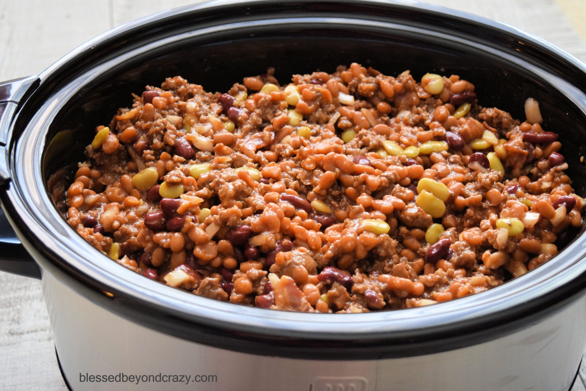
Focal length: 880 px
How far would I have to move to get from the kidney bean seen at (336, 276) to the spot at pixel (237, 136) in a straight line, in centimetres?

12.5 centimeters

How far would I have to move to get from the spot at pixel (177, 165) to the spot at pixel (564, 202) in a straight line, in centimetres?

20.9 centimeters

What distance separates the kidney bean seen at (336, 276) from the camera, in centimetres?

42.4 centimeters

For this image, determine the depth of the spot at pixel (237, 136). I need it in centimetres.

51.0 centimeters

I want to know how far the spot at pixel (564, 202) is from the camera. I need it in centimetres.

44.9 centimeters

